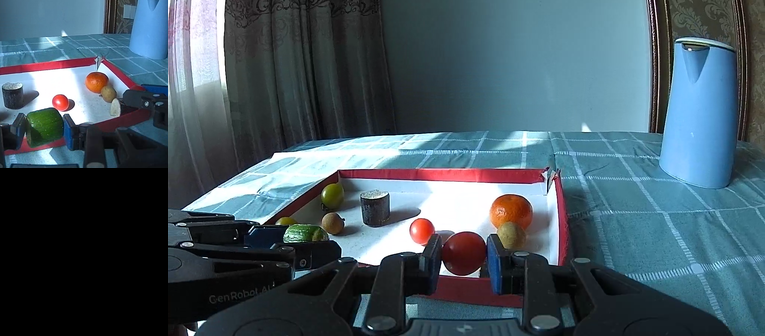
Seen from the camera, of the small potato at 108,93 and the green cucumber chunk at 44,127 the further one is the small potato.
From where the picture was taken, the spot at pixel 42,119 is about 136 mm away.
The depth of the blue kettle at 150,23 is 515 mm.
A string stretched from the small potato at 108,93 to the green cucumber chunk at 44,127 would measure 179 mm.
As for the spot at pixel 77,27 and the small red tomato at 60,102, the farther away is the spot at pixel 77,27.
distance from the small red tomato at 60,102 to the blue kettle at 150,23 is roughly 424 mm
